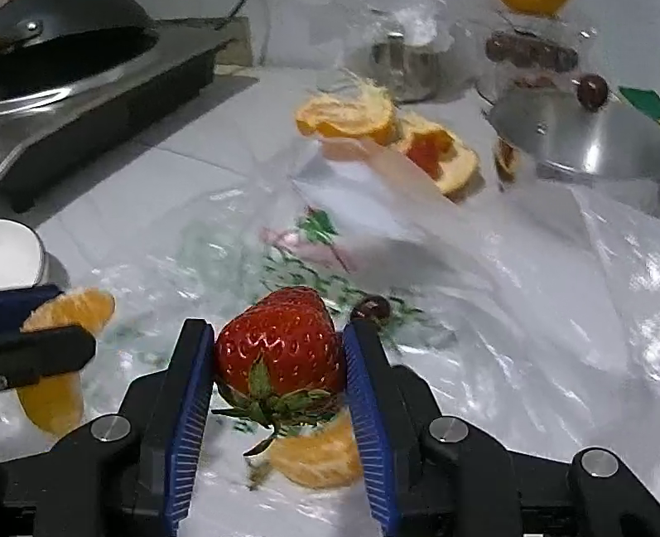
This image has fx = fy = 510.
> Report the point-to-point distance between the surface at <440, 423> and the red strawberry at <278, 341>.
about 4.3 cm
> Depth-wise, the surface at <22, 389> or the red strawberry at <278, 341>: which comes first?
the red strawberry at <278, 341>
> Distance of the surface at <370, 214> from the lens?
about 27.7 cm
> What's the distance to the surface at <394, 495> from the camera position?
about 7.4 cm
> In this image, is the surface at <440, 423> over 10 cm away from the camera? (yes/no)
no
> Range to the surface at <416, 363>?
about 28.8 cm
